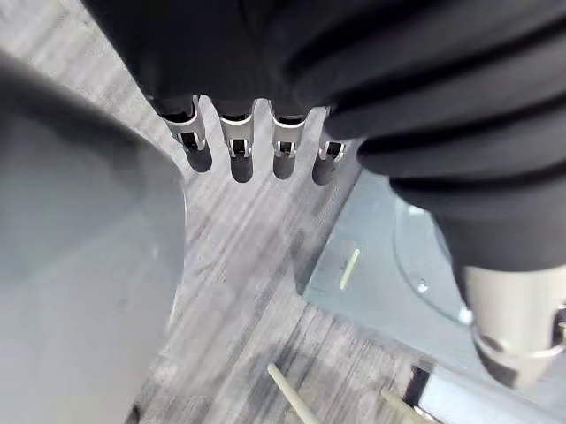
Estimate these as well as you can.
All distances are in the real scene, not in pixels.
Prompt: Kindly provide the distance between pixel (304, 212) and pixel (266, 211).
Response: about 4.0 inches

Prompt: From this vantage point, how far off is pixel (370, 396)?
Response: about 31.4 inches

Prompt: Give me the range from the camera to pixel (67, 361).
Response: about 3.9 inches

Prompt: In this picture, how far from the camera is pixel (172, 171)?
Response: about 5.4 inches

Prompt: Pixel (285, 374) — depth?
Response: about 26.8 inches

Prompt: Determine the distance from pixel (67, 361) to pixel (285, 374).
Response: about 26.8 inches

